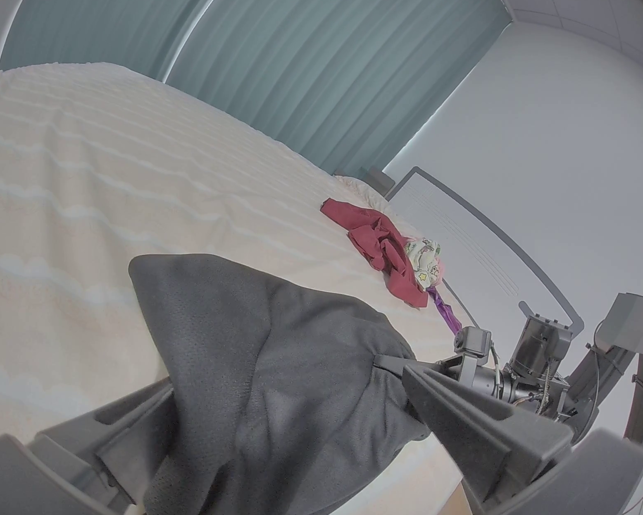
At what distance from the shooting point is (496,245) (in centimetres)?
98.1

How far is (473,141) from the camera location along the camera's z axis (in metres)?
1.231

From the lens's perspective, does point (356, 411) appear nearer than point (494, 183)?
Yes

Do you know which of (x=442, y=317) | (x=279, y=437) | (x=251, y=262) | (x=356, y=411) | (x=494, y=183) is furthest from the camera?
(x=494, y=183)

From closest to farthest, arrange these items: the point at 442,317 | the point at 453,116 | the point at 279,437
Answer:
the point at 279,437 → the point at 442,317 → the point at 453,116

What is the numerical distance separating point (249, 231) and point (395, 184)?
1.668m

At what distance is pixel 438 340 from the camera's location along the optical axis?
47.8 centimetres

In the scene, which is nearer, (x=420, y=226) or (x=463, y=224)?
(x=463, y=224)

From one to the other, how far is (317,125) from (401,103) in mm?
723

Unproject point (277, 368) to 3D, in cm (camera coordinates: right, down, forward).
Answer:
(-2.9, 7.6, 13.4)

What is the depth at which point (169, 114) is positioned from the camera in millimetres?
428

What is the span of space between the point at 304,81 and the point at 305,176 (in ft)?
3.007

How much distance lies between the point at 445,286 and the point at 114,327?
4.279 ft

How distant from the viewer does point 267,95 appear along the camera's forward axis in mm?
1172

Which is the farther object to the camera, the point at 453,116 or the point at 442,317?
the point at 453,116

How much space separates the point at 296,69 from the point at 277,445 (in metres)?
1.663

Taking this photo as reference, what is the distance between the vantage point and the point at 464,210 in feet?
3.868

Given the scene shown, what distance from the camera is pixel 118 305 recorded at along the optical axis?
105 millimetres

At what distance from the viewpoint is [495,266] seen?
3.143 feet

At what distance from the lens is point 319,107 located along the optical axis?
1.332 meters

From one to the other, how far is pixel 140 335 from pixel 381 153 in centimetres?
199.5

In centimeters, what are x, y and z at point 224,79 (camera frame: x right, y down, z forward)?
(-57.1, -110.8, 101.2)

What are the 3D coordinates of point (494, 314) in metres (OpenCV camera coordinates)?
(0.871, 0.272, 0.894)
